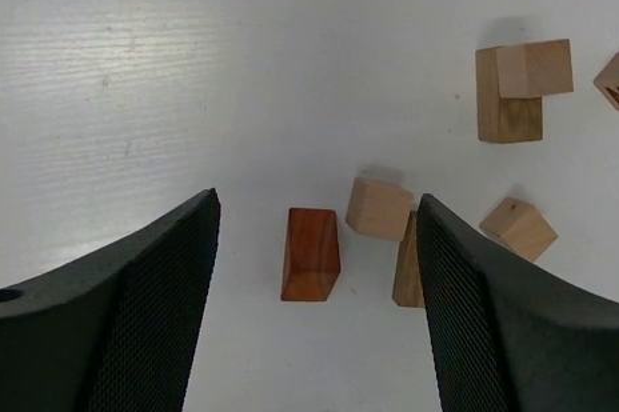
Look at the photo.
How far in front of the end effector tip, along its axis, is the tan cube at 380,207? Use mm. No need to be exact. 82
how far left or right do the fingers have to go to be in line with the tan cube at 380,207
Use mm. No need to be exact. right: 31
